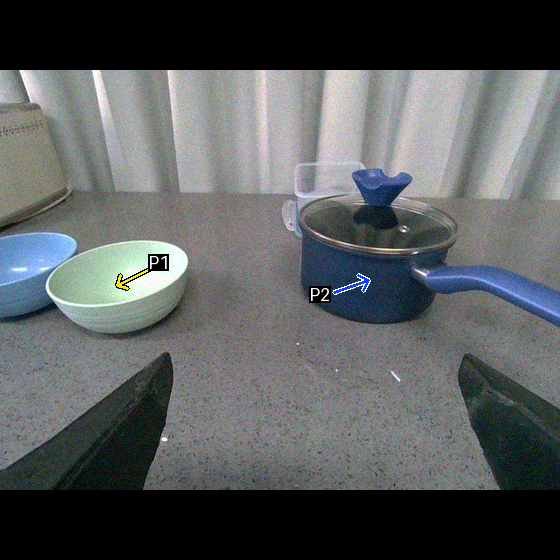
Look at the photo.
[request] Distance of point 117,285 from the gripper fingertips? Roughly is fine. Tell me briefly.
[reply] The fingertips are 37 centimeters from point 117,285.
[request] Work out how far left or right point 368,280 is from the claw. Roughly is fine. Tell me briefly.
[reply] Estimate: 8 centimeters right.
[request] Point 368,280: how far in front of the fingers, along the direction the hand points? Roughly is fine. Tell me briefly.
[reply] About 22 centimeters.
